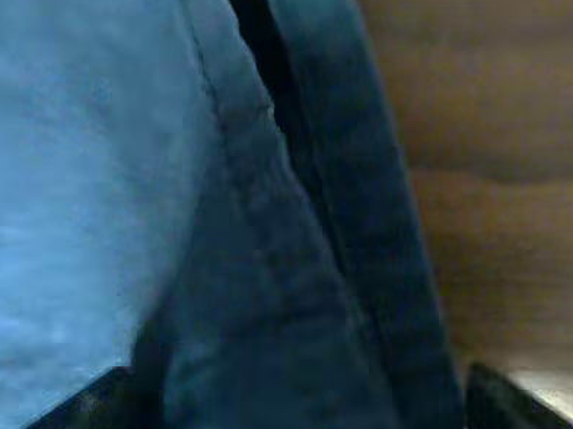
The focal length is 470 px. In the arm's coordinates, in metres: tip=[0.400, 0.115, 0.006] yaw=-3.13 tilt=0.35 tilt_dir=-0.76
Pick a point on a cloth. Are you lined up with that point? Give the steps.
Cloth: at (86, 196)
Where the gripper would land: (306, 378)
Error right in the picture ≈ -0.055 m
Error up in the picture ≈ 0.039 m
Picture right, in the arm's axes = (cos(yaw), sin(yaw)) = (cos(-3.13), sin(-3.13)) = (-1.000, -0.012)
Picture up, in the arm's axes = (-sin(yaw), cos(yaw)) = (0.012, -1.000)
Move = error right · picture right + error up · picture up = -0.055 · (-1.000, -0.012) + 0.039 · (0.012, -1.000) = (0.055, -0.038) m
Target = tip + move = (0.400, 0.115) + (0.055, -0.038) = (0.455, 0.077) m
Distance to move = √(0.055² + (-0.038)²) = 0.067 m
Lined up (within 0.02 m)? 0.067 ≥ 0.02, so no
